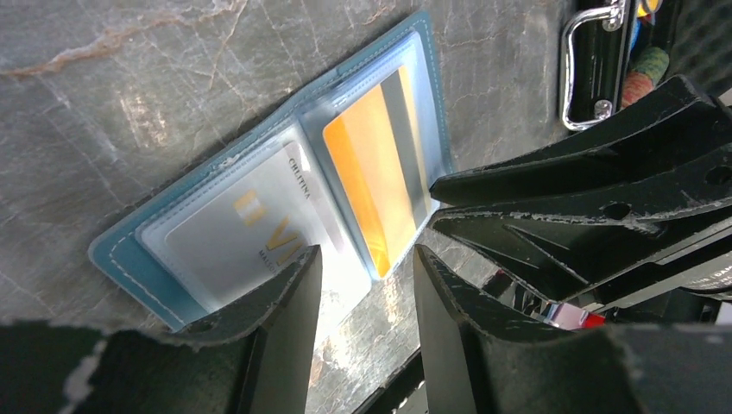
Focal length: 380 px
Does nudging the whitish-grey card located at (233, 233) toward the right edge of the picture mean closing in on the gold card located at (367, 172) sideways?
yes
To set a block down between the gold card located at (367, 172) and the whitish-grey card located at (233, 233) in the image, which side of the gold card located at (367, 172) should it go on, right or left?
left
